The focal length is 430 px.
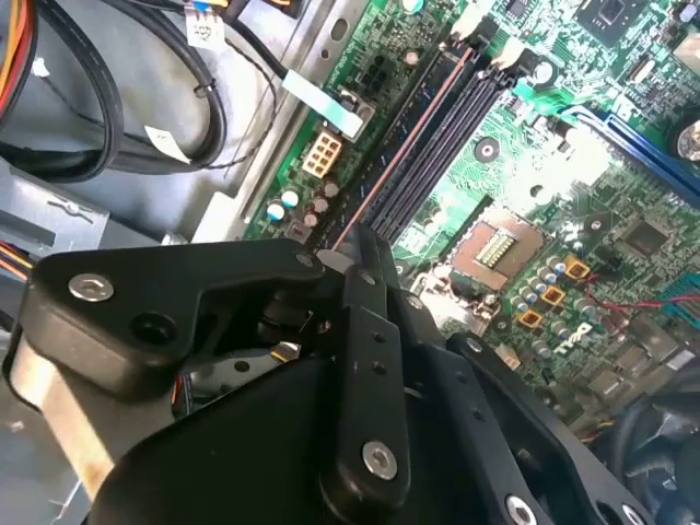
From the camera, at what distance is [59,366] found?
65 millimetres

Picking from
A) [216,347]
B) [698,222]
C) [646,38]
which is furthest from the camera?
[698,222]

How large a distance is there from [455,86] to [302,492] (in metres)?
0.172

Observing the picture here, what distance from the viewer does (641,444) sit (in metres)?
0.211

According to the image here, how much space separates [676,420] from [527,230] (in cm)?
11.3

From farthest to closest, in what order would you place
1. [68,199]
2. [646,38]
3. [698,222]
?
[698,222], [646,38], [68,199]

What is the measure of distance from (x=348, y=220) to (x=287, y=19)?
9.1 centimetres

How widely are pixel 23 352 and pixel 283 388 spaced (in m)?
0.042

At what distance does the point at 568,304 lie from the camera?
0.814ft

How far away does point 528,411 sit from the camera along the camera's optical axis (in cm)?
9.6

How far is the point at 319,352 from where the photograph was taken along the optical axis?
0.101 metres

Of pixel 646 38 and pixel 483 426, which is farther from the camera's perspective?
pixel 646 38

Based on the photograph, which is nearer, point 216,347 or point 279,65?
point 216,347

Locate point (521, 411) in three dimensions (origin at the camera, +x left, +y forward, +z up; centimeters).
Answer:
(-3.8, 9.6, -3.4)

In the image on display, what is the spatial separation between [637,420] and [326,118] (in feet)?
0.701

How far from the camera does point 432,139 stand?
0.193 metres

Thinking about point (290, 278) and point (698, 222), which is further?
point (698, 222)

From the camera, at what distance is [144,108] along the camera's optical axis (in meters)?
0.203

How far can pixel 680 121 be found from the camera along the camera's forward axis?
0.198m

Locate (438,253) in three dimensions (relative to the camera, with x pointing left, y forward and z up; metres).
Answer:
(-0.047, 0.229, 0.005)

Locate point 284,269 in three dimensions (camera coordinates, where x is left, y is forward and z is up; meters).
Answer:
(0.015, 0.104, -0.002)

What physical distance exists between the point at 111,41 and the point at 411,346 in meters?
0.189

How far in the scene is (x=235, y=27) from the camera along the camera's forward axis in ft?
0.547
